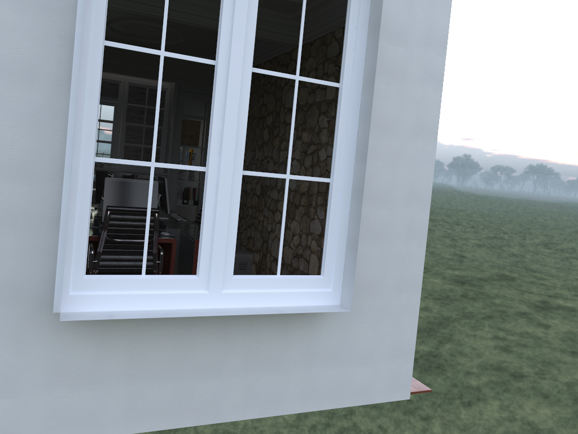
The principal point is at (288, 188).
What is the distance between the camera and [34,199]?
2.36m

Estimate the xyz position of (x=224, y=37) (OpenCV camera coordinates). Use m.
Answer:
(-0.33, -0.77, 2.55)

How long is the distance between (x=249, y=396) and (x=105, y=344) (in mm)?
882

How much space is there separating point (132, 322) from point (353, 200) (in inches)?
53.8

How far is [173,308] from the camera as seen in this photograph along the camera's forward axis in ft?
8.29

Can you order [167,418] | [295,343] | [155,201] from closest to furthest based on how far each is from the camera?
[167,418], [295,343], [155,201]

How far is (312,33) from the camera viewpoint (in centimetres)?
498

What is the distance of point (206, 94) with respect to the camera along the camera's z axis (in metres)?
8.21

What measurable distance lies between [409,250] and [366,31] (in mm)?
1410

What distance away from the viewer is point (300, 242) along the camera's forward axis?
5.03 meters

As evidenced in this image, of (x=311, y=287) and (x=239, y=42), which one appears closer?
(x=239, y=42)

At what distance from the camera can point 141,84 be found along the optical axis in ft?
26.5

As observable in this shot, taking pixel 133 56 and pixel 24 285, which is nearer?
pixel 24 285

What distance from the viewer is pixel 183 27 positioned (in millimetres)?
5929

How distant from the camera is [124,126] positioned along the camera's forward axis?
805 centimetres

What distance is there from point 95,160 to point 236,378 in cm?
144

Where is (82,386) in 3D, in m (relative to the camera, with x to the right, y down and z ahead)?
(-1.04, 0.99, 2.51)

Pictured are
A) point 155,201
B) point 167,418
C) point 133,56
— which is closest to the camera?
point 167,418

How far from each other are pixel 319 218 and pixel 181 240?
1.45 meters

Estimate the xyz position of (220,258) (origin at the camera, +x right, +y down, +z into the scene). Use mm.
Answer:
(-358, 363, 2611)

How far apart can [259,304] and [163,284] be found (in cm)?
54

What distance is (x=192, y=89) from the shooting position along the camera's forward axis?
8084mm

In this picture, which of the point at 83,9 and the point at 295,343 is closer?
the point at 83,9
